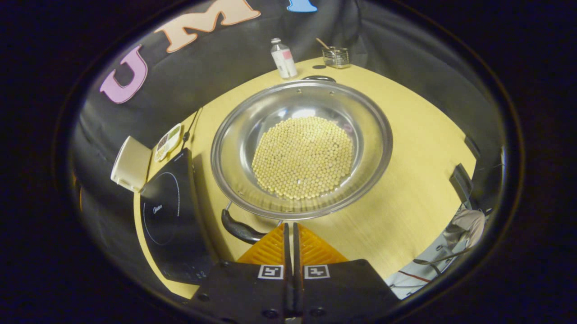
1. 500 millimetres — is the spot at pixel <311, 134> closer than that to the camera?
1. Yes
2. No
1
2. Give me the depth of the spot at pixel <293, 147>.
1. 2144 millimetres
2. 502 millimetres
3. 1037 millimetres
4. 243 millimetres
4
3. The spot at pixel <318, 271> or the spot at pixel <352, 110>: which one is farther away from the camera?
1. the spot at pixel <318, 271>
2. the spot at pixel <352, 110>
2
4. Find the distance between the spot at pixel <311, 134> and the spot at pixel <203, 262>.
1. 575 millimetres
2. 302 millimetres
2
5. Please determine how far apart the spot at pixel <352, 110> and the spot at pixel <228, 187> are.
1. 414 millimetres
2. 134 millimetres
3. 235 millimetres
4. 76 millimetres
3
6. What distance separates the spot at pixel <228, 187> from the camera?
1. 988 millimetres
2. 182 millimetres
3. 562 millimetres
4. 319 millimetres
2
